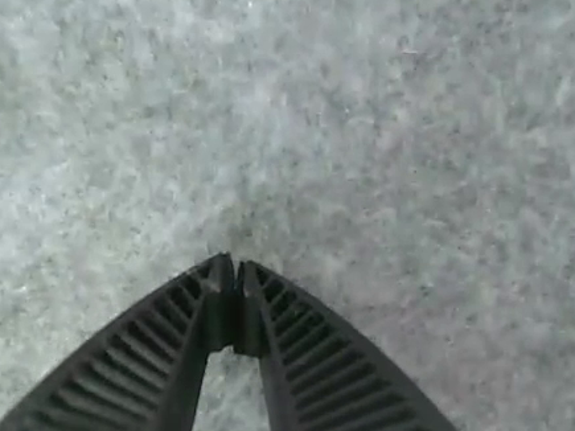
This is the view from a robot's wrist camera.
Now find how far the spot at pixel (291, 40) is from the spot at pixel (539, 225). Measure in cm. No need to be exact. 6 cm
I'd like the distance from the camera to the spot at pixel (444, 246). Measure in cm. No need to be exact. 13 cm
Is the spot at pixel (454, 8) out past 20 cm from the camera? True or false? False
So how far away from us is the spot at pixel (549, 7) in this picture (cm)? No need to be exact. 12 cm
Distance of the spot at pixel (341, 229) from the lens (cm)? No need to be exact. 13 cm
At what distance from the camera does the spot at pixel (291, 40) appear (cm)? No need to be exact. 12 cm
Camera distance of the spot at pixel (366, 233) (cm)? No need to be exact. 13 cm
